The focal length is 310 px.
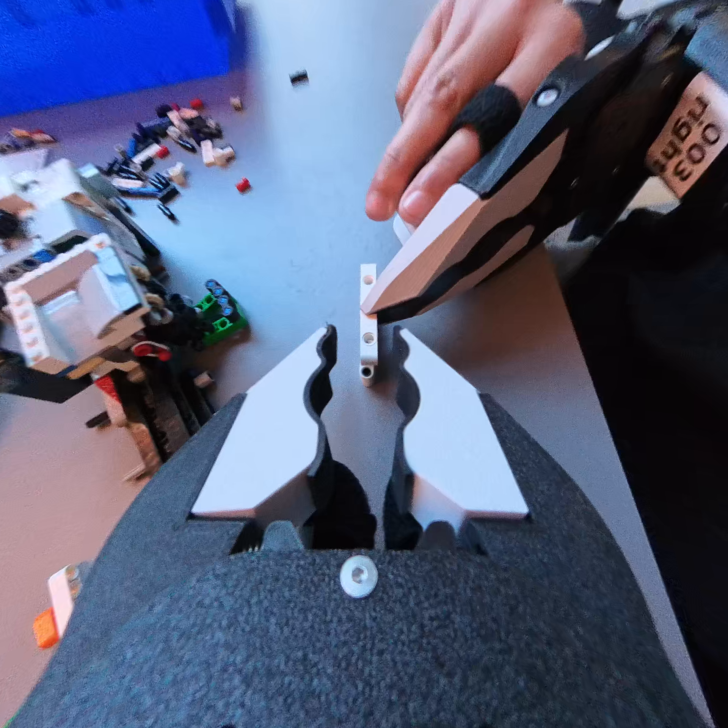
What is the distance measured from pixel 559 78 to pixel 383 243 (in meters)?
0.116

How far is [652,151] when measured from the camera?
0.490 feet

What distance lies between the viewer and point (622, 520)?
5.59 inches

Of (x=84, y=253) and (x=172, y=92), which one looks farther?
(x=172, y=92)

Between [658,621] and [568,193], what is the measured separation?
19.3 cm

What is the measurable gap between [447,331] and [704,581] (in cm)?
16.3

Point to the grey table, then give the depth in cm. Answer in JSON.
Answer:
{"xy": [307, 220], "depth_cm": 21.9}

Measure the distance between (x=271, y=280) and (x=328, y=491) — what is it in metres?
0.165

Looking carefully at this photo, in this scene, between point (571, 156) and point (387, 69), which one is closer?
point (571, 156)

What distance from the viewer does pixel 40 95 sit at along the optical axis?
0.914ft

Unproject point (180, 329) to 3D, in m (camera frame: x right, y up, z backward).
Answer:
(-0.099, 0.019, -0.164)

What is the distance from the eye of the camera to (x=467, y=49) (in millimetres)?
126

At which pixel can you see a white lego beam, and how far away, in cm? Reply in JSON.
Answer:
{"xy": [368, 339], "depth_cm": 14.6}

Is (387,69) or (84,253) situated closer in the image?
(84,253)

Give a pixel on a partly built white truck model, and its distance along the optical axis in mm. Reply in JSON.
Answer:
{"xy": [70, 283], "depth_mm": 137}

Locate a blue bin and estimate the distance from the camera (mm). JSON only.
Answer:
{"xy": [98, 47], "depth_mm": 254}

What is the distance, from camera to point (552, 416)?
16.1 centimetres

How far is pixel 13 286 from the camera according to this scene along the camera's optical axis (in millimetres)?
134

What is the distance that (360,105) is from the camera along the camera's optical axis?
0.846 ft

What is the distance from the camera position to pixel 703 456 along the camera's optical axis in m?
0.140

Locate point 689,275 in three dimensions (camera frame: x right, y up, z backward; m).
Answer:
(0.167, 0.046, -0.157)
